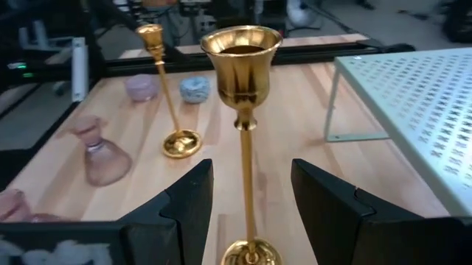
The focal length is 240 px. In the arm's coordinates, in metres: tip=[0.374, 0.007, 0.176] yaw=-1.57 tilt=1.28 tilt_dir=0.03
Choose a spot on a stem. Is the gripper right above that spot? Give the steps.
Stem: at (247, 140)
Where the gripper would land: below the image
Gap right in the image ≈ -0.003 m
Gap up in the image ≈ 0.022 m
Image right, in the arm's axes = (cos(yaw), sin(yaw)) = (cos(-1.57), sin(-1.57)) = (0.001, -1.000)
Image up, in the arm's axes = (-sin(yaw), cos(yaw)) = (1.000, 0.001)
Move = gap right × image right + gap up × image up = -0.003 × (0.001, -1.000) + 0.022 × (1.000, 0.001) = (0.022, 0.003) m
Target = tip + move = (0.374, 0.007) + (0.022, 0.003) = (0.396, 0.010) m
Distance to move = √(0.022² + 0.003²) = 0.022 m
Lined up (within 0.02 m)? 0.022 ≥ 0.02, so no
